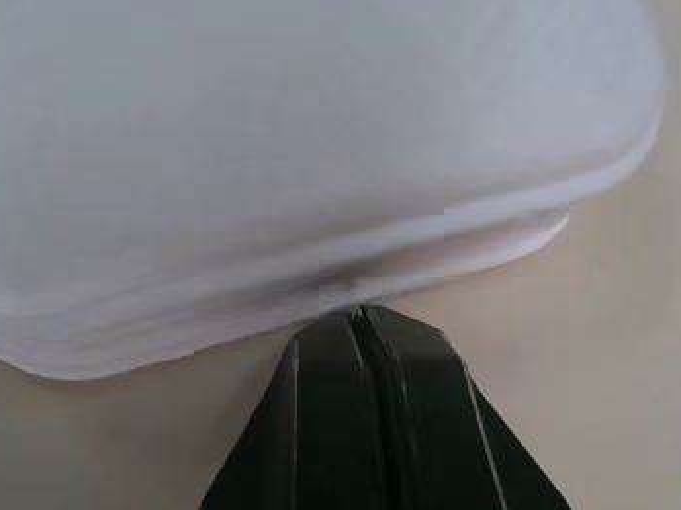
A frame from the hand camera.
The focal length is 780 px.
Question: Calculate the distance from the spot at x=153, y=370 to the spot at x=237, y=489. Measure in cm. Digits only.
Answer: 3.3

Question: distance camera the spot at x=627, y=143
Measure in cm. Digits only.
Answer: 9.9

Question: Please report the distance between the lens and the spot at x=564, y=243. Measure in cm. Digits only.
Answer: 10.7

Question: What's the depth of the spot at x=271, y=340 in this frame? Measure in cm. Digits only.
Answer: 9.1

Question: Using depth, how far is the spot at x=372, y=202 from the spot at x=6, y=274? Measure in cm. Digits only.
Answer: 4.0

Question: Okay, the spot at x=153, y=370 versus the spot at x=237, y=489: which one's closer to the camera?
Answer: spot at x=237, y=489

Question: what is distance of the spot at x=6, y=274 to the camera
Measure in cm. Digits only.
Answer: 8.0

